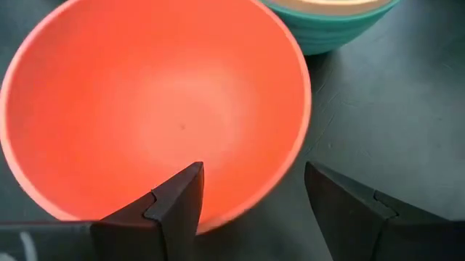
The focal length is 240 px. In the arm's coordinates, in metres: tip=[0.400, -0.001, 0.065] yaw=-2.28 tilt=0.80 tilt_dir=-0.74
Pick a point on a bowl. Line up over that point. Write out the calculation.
Bowl: at (152, 101)
Spot straight below the gripper: (253, 179)
Error right in the image: about -0.070 m
Error up in the image: about 0.066 m
Image right, in the arm's axes = (cos(yaw), sin(yaw)) = (cos(-2.28), sin(-2.28)) = (-0.651, -0.759)
Image up, in the arm's axes = (-sin(yaw), cos(yaw)) = (0.759, -0.651)
Move = error right * image right + error up * image up = -0.070 * (-0.651, -0.759) + 0.066 * (0.759, -0.651) = (0.096, 0.010) m
New position = tip + move = (0.400, -0.001) + (0.096, 0.010) = (0.496, 0.009) m
Distance to move = sqrt(0.096^2 + 0.010^2) = 0.097 m
Already lined up (within 0.02 m)? 0.097 >= 0.02, so no
